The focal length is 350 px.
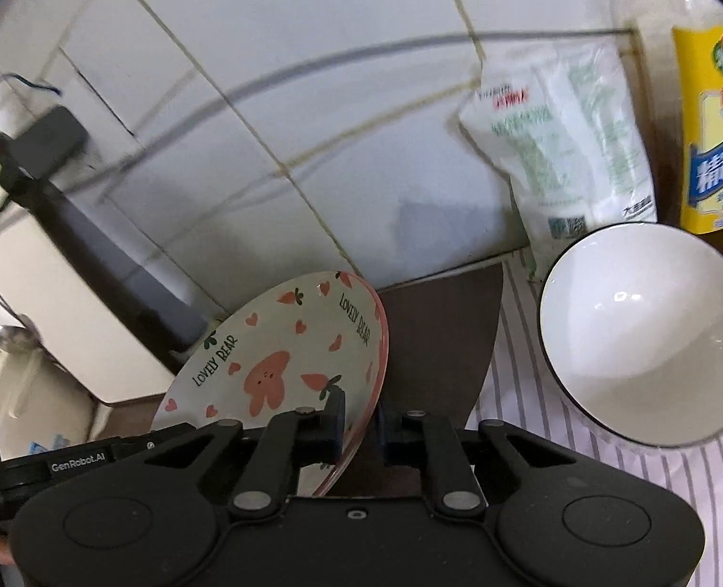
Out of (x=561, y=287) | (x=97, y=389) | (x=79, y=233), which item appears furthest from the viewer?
(x=97, y=389)

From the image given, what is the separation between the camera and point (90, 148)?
20.3 cm

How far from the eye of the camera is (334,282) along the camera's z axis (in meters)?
0.220

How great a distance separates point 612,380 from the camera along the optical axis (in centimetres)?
15.4

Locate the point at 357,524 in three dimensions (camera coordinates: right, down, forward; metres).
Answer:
(-0.001, 0.039, 0.050)

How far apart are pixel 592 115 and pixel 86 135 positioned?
0.344 m

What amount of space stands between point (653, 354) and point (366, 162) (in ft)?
0.709

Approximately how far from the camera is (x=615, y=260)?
0.499 ft

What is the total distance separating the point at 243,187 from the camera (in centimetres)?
24.5

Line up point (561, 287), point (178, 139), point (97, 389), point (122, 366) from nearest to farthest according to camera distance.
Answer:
point (561, 287) < point (178, 139) < point (122, 366) < point (97, 389)

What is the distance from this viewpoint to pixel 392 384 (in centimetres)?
23.2

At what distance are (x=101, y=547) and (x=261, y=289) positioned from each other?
303 mm

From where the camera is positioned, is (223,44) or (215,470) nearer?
(215,470)

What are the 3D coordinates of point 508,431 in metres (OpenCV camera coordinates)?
(0.039, 0.036, 0.083)

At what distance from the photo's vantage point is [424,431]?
8.6 cm

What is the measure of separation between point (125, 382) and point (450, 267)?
1.333ft

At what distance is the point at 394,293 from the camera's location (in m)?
0.287

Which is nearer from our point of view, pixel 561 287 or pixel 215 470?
pixel 215 470

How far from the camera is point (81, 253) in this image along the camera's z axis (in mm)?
254

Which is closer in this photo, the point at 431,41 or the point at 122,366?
the point at 431,41

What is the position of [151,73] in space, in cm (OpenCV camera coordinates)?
(-13.8, -15.0, 17.1)

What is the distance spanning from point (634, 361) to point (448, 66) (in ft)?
0.650

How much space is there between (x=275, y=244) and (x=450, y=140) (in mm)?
159
